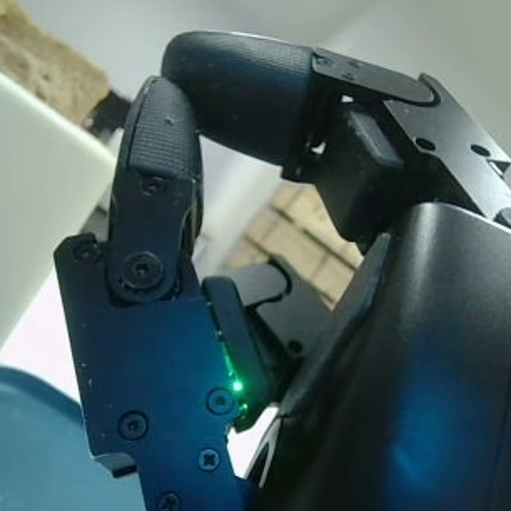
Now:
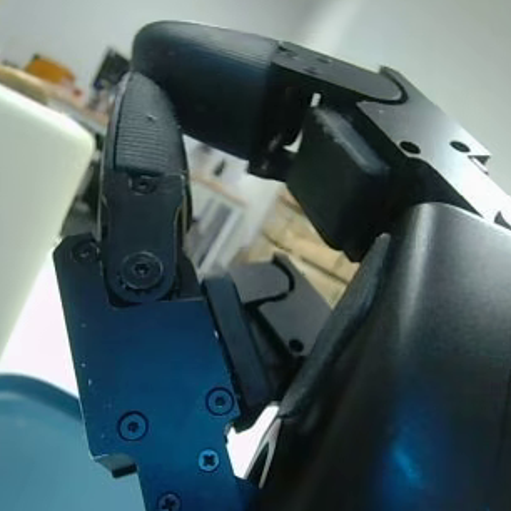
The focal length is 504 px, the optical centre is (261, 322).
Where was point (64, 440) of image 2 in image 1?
[57, 433]
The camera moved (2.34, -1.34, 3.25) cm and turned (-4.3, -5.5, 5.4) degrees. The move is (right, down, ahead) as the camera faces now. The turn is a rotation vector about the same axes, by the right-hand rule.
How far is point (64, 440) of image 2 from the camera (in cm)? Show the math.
In image 1: (57, 433)
Lens distortion: small
Corrected for the turn = (57, 433) rotated by (4.3, 5.5, -5.4) degrees = (123, 407)
Parallax in x = 123 - 64 = 59 px
Pixels from centre = 123 - 261 = -138 px
Depth = (focal length · move right - pixels from centre · move ahead) / parallax = (504 · 2.34 - (-138) · 3.25) / 59 = (1179.36 - (-448.5)) / 59 = 1627.86 / 59 = 27.6 cm
